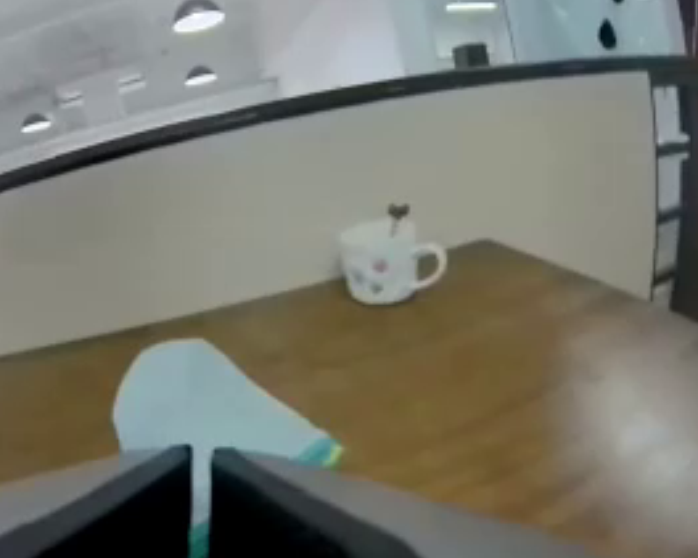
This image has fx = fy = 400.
[request] how far away is the spot at [487, 284] from the camera in this shot
I need it in m.
[reply] 0.55 m
[request] Give me the range from the camera to the spot at [514, 27]. I need it in m.
[reply] 3.55 m
[request] Compute the depth of the spot at [524, 1] in camera coordinates. I need it in m.
[reply] 3.49 m
[request] Compute the depth of the spot at [152, 9] in camera coordinates. I need it in m.
[reply] 3.52 m
[request] Could you check if the spot at [212, 62] is closer to the camera than 7 m? Reply YES or NO.
[reply] YES
